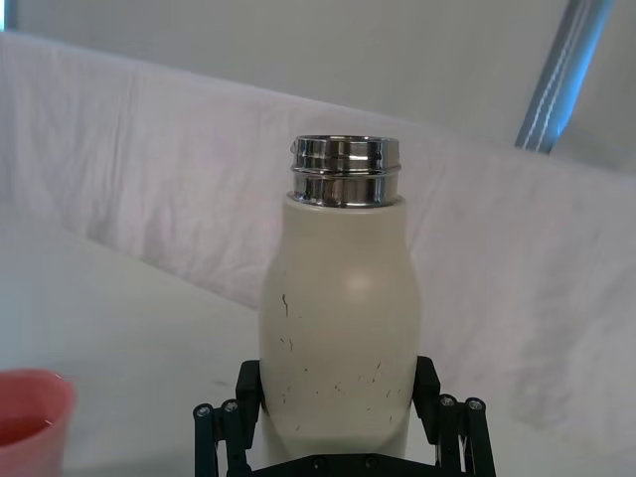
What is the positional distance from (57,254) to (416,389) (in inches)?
24.47

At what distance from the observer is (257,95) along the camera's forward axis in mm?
587

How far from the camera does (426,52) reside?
0.73m

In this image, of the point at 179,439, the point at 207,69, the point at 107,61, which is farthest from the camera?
the point at 207,69

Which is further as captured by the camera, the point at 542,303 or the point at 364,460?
the point at 542,303

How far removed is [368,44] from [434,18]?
0.13 meters

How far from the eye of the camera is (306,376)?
0.14 m

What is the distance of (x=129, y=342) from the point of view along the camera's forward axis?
1.439 feet

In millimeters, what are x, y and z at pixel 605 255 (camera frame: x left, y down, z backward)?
(-337, 13, -459)

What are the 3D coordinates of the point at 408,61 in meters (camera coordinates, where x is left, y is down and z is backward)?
(-0.169, -0.355, -0.753)

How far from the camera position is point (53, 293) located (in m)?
0.49

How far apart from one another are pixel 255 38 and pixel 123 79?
329 mm

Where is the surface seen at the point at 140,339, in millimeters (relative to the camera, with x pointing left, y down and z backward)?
(208, 109, -447)

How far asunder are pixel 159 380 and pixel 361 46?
70.8cm

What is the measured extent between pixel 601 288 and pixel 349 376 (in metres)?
0.46

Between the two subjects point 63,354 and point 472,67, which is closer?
point 63,354

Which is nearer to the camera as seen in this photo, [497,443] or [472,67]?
[497,443]

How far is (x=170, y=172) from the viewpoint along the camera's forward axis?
664mm

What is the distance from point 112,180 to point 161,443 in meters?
0.54

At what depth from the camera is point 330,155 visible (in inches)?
5.06

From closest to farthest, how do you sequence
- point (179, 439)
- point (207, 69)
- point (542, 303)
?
point (179, 439), point (542, 303), point (207, 69)

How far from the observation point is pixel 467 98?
0.72 m

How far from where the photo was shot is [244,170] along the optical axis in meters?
0.61
